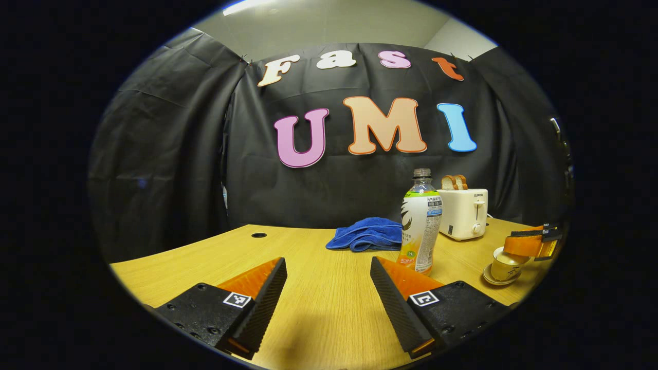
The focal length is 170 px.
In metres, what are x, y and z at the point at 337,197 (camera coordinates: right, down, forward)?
(0.035, 0.047, 0.755)

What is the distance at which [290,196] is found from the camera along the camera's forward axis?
2.586ft

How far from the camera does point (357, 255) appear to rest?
376mm

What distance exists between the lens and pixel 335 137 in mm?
744

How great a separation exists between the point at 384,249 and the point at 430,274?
6.61 inches

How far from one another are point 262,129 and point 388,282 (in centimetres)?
92.3

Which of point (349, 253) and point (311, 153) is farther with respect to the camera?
point (311, 153)

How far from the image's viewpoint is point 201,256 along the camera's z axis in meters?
0.288

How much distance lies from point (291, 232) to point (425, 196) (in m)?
0.529

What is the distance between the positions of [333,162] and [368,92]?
463 millimetres

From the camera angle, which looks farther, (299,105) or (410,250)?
(299,105)

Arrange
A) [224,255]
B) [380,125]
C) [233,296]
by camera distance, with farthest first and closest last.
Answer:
[380,125]
[224,255]
[233,296]

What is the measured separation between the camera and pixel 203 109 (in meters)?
0.574

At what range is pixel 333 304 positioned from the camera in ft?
0.606

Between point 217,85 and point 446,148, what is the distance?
1320 millimetres

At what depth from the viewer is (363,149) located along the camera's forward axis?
2.346 feet

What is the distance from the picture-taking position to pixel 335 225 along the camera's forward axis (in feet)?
2.511

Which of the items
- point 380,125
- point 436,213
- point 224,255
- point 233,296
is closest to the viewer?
point 233,296

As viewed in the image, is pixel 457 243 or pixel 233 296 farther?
pixel 457 243

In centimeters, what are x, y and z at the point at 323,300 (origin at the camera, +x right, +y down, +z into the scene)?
(-1.0, 19.5, 19.6)

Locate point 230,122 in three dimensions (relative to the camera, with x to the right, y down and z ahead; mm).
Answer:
(-565, -419, 735)

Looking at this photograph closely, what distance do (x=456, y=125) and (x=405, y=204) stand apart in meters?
0.778

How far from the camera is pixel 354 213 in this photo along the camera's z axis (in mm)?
745
